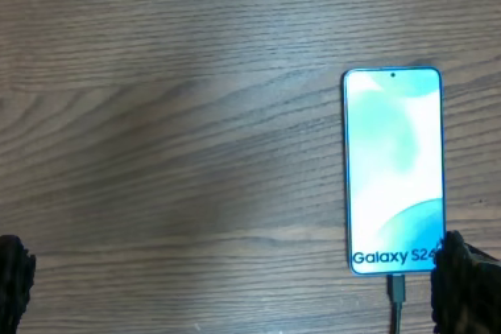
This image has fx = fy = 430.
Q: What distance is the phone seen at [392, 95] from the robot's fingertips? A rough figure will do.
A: about 26 cm
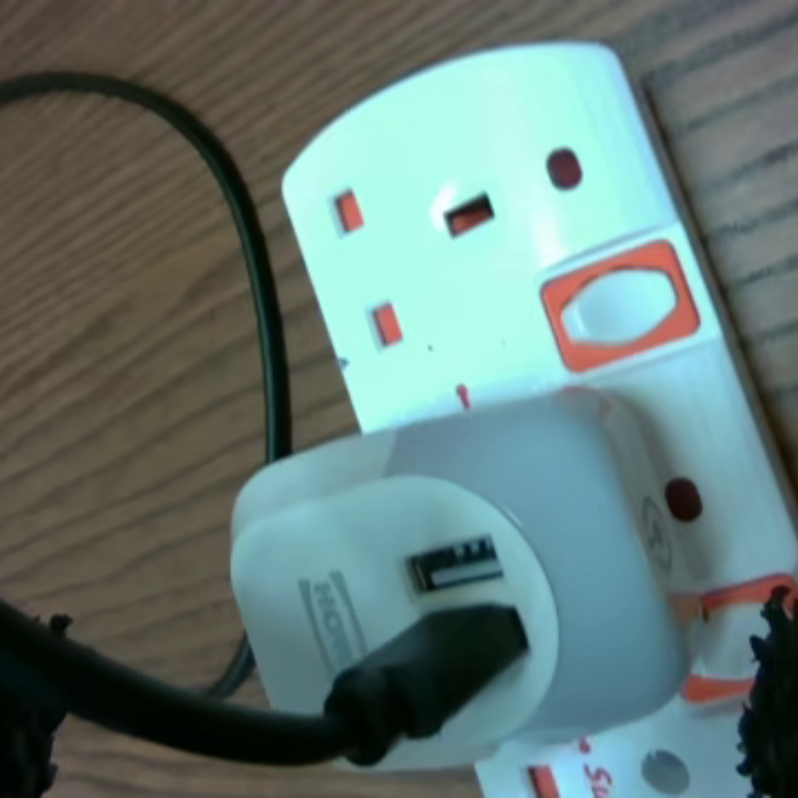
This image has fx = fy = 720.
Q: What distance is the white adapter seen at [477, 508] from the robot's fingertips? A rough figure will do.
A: about 2 cm
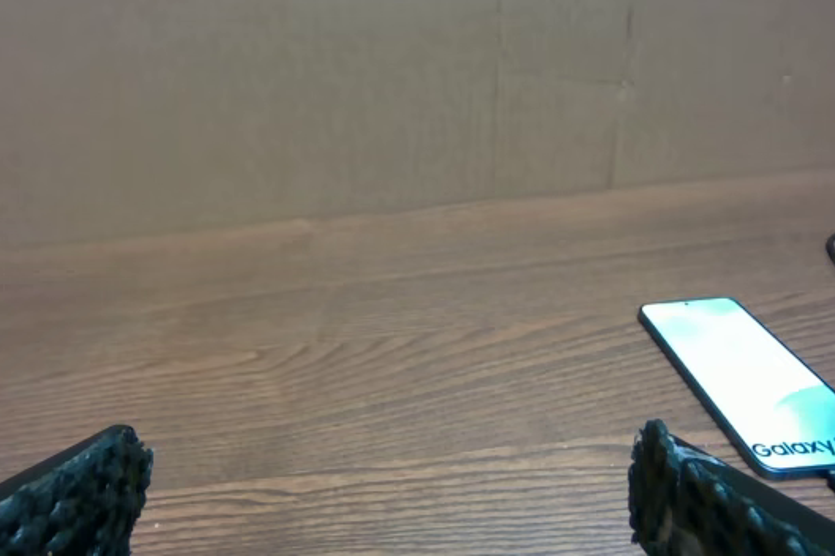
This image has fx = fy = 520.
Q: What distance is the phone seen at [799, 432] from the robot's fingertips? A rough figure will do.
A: about 30 cm
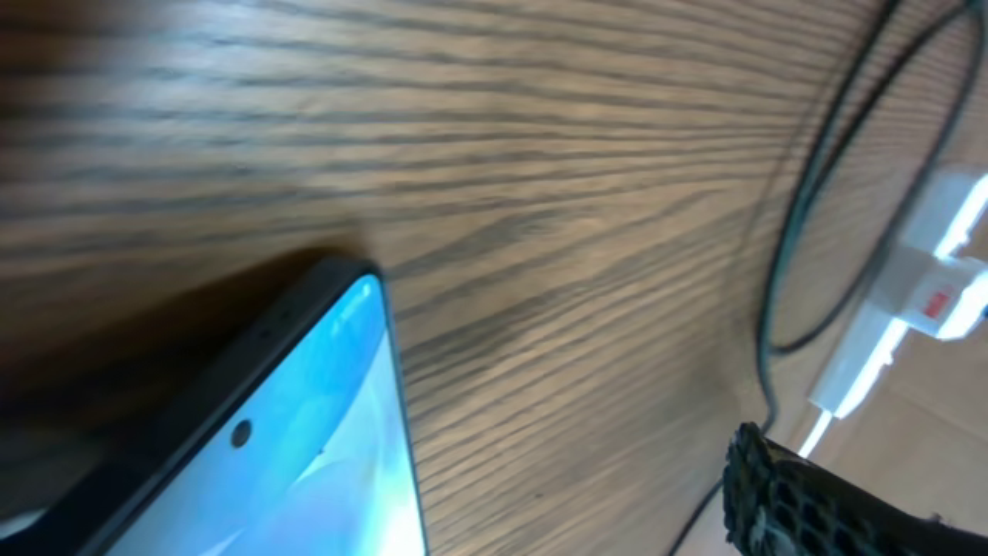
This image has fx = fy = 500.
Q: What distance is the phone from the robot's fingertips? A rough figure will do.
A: about 4 cm
